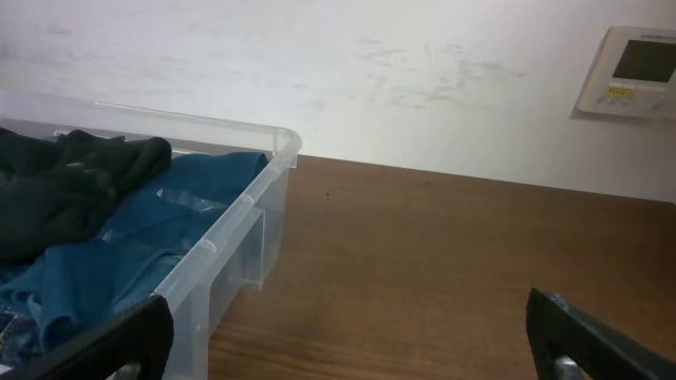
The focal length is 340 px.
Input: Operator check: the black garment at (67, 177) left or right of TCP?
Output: left
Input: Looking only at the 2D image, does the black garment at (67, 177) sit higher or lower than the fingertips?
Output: higher
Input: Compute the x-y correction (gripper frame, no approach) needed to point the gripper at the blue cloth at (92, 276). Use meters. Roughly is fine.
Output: left by 0.15 meters / down by 0.06 meters
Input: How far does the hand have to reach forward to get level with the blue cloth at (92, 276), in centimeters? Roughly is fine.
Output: 9 centimeters
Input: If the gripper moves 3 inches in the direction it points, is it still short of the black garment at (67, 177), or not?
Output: yep
